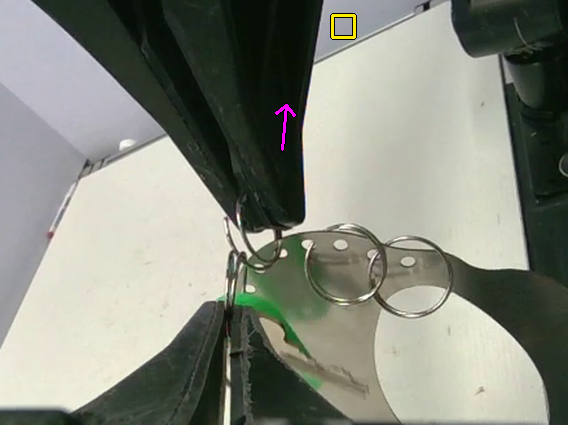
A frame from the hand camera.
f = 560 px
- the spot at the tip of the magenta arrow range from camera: 6 in
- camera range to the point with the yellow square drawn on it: 30 in
